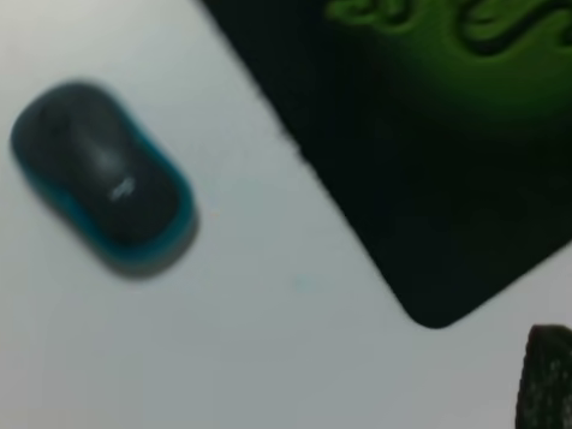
Input: How far ahead along the tool axis is the mouse from the TCP (mm)? Reply in plain English.
Output: Ignoring sideways offset, the mouse is ahead of the fingertips along the gripper's pointing direction by 215 millimeters.
Input: gripper to the mouse: go left or go right? Reply in plain English.
Output: The lateral correction needed for the mouse is to the left.
